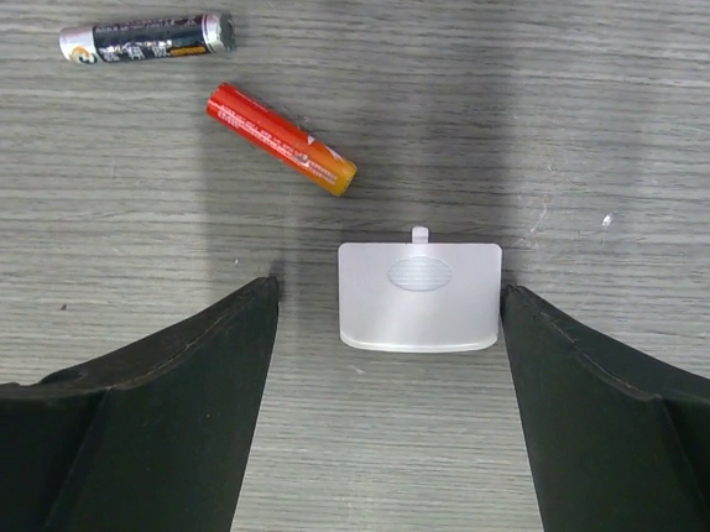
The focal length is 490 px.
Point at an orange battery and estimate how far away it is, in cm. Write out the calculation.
Pixel: (229, 105)
Edges: (213, 95), (349, 183)
Apparent span = √((349 − 213)² + (183 − 95)²) = 162 px
Physical span ≈ 4.2 cm
Distance = focal length × physical span ÷ apparent span = 490 × 4.2 ÷ 162 = 12.7 cm
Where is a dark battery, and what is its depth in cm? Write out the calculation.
Pixel: (202, 34)
Edges: (61, 47), (232, 31)
Apparent span = √((232 − 61)² + (47 − 31)²) = 172 px
Physical span ≈ 4.3 cm
Distance = focal length × physical span ÷ apparent span = 490 × 4.3 ÷ 172 = 12.2 cm
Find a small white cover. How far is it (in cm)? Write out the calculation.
Pixel: (418, 296)
Edges: (339, 289), (500, 289)
Apparent span = 500 − 339 = 161 px
Physical span ≈ 4.8 cm
Distance = focal length × physical span ÷ apparent span = 490 × 4.8 ÷ 161 = 14.6 cm
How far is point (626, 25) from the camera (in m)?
0.127
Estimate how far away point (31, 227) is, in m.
0.146
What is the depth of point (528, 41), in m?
0.129
